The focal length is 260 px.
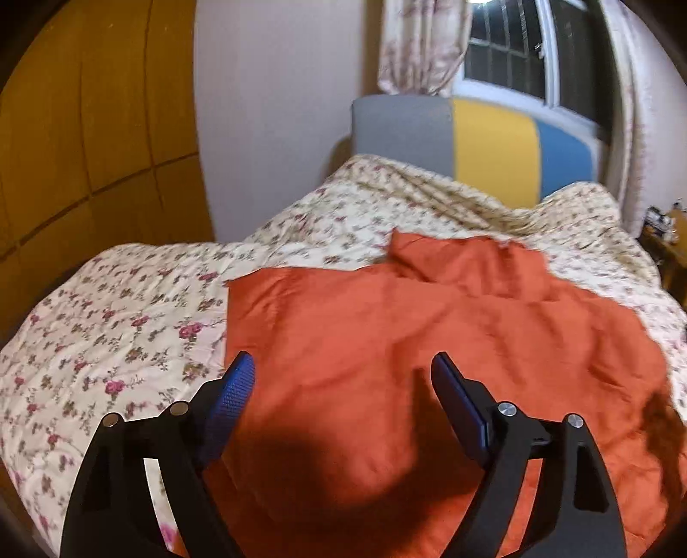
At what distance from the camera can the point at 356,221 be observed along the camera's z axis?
0.591m

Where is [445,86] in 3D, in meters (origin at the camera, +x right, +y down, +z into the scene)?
(0.439, -0.851, 0.822)

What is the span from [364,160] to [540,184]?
71.7 cm

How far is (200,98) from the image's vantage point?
1.100m

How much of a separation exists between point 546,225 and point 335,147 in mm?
1035

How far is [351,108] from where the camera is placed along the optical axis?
2.828 ft

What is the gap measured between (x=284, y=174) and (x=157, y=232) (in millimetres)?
741

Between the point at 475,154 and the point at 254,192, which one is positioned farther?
the point at 254,192

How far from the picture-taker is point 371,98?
2.750 feet

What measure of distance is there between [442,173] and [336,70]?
74.3 centimetres

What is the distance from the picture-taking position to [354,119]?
0.857 metres

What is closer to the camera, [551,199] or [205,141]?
[551,199]

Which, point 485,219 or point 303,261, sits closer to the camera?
point 303,261

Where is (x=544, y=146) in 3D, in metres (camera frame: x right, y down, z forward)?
(0.825, -0.575, 0.728)

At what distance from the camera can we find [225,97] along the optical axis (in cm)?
109.1

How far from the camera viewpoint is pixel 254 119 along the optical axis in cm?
116.2

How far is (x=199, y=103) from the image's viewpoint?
3.668 ft
